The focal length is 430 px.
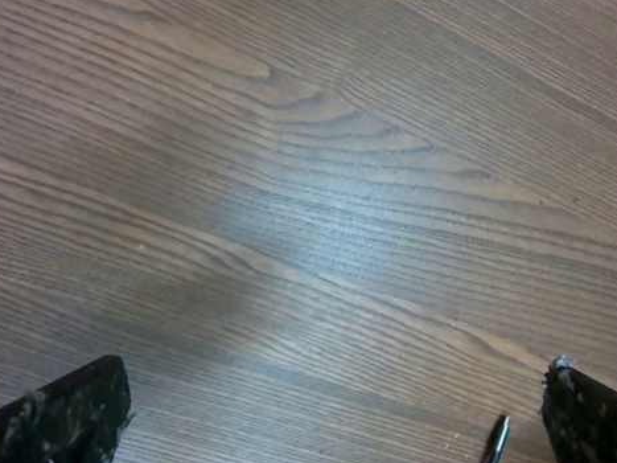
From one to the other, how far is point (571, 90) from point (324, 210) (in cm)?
24.0

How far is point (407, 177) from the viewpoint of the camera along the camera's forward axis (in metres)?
0.320

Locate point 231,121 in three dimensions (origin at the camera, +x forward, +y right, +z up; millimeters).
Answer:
(298, -51, 75)

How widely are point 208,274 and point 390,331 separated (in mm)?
138

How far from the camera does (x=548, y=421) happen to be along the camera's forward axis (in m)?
0.091

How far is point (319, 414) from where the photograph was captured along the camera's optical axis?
1.011 ft

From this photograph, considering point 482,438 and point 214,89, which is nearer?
point 214,89

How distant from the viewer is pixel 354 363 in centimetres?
31.3

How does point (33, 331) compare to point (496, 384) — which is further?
point (496, 384)

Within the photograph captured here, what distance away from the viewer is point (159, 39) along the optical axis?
0.290 metres

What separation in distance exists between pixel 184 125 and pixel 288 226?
0.318 feet

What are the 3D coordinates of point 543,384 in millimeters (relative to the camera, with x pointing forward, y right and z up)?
(342, 197, -128)

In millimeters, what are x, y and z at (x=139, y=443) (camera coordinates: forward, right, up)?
(287, -110, -139)

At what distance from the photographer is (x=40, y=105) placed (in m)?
0.278

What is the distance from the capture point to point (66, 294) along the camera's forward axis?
0.918 ft

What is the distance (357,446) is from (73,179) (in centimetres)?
26.7

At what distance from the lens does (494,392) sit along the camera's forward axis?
1.093ft

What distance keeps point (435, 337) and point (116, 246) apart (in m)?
0.235

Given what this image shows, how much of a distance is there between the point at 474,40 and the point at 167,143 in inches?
9.74

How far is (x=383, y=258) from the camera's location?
31.6 centimetres
